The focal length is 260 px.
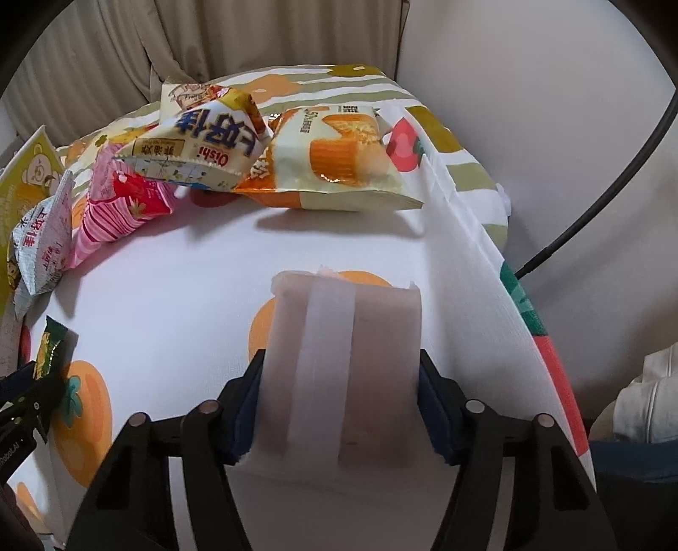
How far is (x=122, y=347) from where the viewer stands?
4.57 inches

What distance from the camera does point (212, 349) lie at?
0.397 feet

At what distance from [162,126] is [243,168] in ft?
0.19

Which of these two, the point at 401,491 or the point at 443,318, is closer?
the point at 401,491

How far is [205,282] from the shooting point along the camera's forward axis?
13.8 cm

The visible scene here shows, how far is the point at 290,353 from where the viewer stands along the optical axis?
0.306 ft

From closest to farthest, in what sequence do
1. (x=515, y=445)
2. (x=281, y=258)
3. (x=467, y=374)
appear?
(x=515, y=445), (x=467, y=374), (x=281, y=258)

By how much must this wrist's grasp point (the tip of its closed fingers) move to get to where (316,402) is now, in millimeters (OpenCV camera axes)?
(-9, 4, -42)

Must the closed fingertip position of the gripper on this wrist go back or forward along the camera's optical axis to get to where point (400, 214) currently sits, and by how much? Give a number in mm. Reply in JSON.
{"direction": "forward", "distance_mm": 35}

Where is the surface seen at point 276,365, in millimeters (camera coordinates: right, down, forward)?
(-23, 28, 92)

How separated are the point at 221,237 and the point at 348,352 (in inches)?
4.43

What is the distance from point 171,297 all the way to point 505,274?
17.1cm

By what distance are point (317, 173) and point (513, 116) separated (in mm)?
712

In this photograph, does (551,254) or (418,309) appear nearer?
(418,309)

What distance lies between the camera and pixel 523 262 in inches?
22.46

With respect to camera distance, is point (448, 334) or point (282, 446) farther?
point (448, 334)

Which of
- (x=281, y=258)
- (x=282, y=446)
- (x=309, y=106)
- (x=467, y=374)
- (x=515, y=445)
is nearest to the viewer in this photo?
(x=515, y=445)

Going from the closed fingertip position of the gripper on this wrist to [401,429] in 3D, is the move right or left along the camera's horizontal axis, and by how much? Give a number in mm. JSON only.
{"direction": "right", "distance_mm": 23}

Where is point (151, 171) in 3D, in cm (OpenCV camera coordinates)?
(-10.7, -6.8, 10.8)

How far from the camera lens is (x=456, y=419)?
0.07 m

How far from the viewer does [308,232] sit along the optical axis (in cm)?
15.5

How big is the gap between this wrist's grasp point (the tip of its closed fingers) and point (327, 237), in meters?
0.07

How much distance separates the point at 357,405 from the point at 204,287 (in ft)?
0.35

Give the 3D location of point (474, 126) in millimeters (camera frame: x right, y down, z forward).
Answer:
(426, -514, 619)

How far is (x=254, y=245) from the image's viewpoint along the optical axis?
0.493 feet

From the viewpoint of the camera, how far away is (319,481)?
7.6 centimetres
